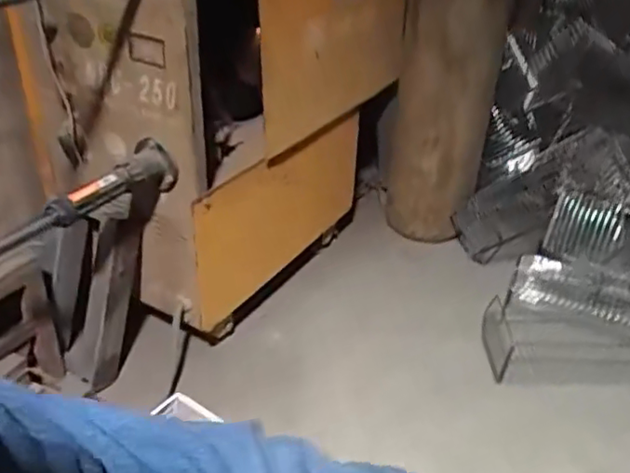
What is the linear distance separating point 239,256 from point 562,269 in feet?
2.067

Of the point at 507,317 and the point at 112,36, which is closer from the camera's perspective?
the point at 112,36

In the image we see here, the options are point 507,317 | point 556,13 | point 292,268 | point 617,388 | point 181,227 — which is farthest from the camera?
point 556,13

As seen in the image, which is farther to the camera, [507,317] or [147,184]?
[507,317]

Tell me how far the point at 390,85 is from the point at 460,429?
71.5 cm

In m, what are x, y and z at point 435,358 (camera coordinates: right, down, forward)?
(0.245, 0.248, 1.260)

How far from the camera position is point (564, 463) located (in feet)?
3.349

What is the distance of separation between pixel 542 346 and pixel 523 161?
1.533 ft

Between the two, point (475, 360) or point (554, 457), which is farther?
point (475, 360)

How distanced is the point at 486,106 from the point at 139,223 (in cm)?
75.6

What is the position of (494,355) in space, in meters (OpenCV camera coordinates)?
(0.354, 0.234, 1.217)

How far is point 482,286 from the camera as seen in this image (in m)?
1.296

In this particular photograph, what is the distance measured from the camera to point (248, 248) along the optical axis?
1.119 m

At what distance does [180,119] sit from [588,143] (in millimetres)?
881

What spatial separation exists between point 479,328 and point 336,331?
295 millimetres

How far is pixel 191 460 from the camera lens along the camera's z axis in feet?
0.895

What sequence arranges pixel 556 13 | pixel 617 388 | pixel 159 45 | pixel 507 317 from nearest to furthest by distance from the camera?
pixel 159 45 → pixel 617 388 → pixel 507 317 → pixel 556 13

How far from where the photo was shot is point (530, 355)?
3.982 ft

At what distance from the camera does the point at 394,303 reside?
133.3 centimetres

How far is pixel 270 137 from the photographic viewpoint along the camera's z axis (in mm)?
1023

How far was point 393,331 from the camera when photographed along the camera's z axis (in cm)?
129.4

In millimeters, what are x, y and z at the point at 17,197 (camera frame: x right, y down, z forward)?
(-535, -69, 1112)

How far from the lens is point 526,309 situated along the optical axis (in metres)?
1.247
